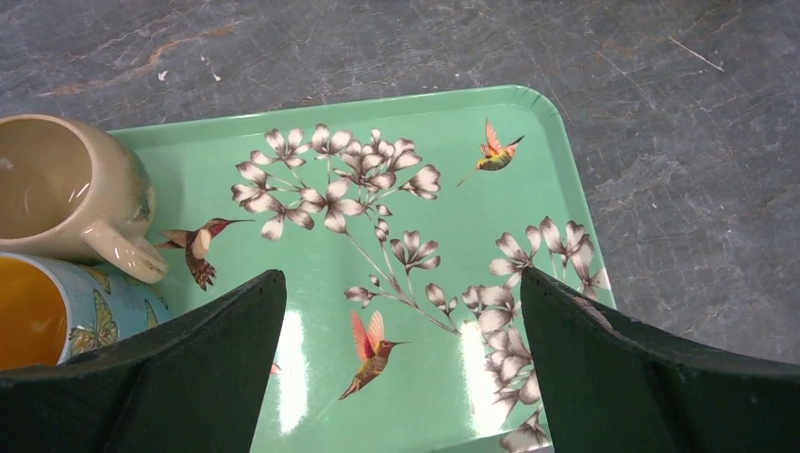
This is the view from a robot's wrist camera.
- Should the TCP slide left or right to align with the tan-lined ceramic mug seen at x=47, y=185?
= left
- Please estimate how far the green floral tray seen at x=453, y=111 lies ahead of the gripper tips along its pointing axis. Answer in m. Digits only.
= 0.248
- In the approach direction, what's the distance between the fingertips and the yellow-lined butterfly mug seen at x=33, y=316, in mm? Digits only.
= 48
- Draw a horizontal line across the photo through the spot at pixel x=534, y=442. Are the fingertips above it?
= yes
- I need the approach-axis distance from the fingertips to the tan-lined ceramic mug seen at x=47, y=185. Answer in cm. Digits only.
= 14.0
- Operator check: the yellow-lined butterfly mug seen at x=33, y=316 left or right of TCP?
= left
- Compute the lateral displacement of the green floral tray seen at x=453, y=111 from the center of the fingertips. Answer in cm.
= right: 4.8
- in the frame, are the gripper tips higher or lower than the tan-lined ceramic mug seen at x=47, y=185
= lower
